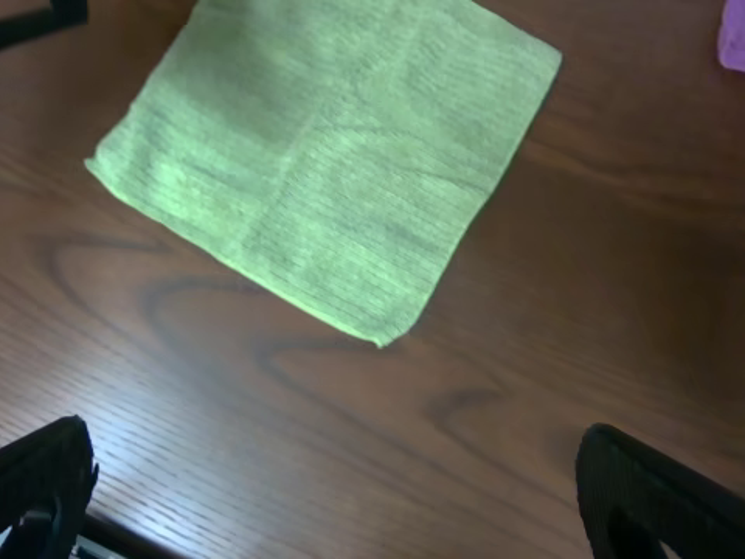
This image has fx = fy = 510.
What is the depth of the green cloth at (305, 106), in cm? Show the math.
Actual size: about 29.0 cm
Edges: (181, 33), (478, 208)
Apparent size = sqrt((478 - 181)^2 + (208 - 33)^2) = 345 px
Distance from the camera = focal length * actual size / apparent size = 510 * 29.0 / 345 = 42.9 cm
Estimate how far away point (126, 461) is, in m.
0.371
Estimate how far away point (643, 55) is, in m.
0.415
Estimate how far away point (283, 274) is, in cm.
38.7
